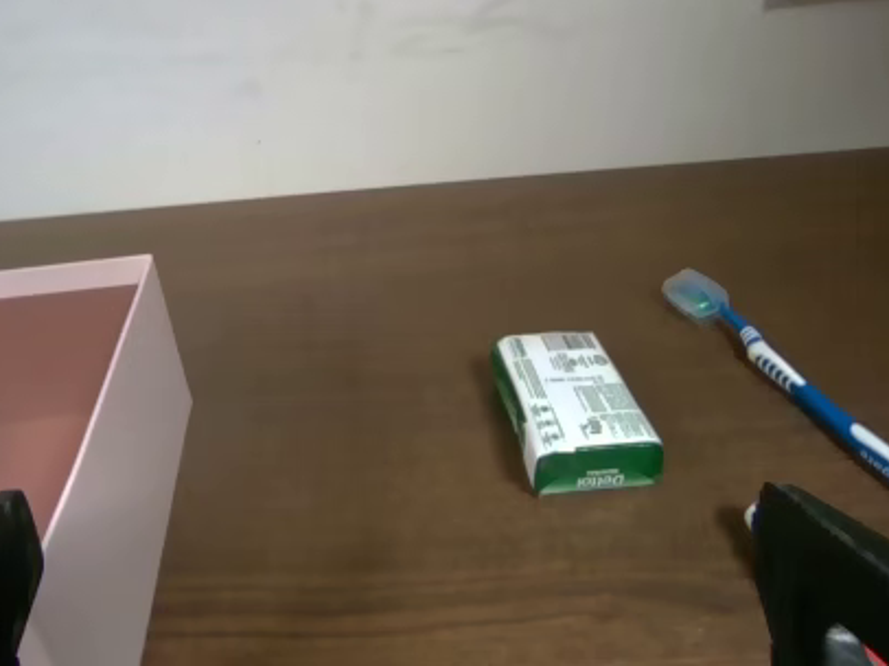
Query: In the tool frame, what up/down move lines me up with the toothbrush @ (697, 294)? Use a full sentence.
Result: The up/down move of the end effector in its own frame that lines it up with the toothbrush @ (697, 294) is 11.7 cm down.
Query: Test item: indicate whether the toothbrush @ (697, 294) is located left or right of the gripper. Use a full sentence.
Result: To bring the tool in line with the toothbrush @ (697, 294), nudge it right.
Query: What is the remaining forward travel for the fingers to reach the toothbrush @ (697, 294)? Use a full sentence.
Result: In the pointing direction, the distance still to close between the jaws and the toothbrush @ (697, 294) is 30.6 cm.
